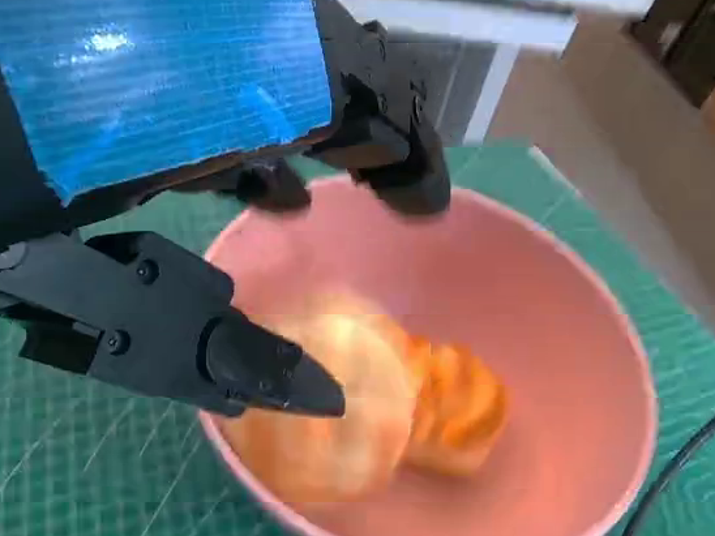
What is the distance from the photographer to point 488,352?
0.286 m

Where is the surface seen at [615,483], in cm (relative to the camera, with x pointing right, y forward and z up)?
(9.6, 19.1, -8.1)

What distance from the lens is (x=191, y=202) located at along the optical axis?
1.250 feet

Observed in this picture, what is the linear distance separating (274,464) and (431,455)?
77mm

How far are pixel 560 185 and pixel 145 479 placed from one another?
422 mm

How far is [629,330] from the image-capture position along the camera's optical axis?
231mm

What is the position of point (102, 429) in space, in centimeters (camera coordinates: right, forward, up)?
(-12.9, 25.3, -8.2)

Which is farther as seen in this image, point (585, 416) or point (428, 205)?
point (585, 416)

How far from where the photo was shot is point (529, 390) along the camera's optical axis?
264 mm

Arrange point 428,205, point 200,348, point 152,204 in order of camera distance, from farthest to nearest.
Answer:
1. point 152,204
2. point 428,205
3. point 200,348

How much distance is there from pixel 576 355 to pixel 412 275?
9.8 cm

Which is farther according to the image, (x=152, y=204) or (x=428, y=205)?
(x=152, y=204)

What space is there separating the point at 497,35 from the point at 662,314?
2.348 ft

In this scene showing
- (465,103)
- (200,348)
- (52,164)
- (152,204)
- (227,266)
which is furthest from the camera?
(465,103)

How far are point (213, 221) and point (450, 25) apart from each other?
2.367ft

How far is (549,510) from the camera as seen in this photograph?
20.4 centimetres

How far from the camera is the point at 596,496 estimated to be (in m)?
0.192

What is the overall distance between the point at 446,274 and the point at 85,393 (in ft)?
0.683

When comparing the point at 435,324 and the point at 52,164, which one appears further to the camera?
the point at 435,324

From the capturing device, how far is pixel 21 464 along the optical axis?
9.22 inches

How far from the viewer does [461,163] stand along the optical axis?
0.484 meters

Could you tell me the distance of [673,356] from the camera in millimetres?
357

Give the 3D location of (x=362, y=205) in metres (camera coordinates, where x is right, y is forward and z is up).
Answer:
(0.002, 0.278, 0.034)
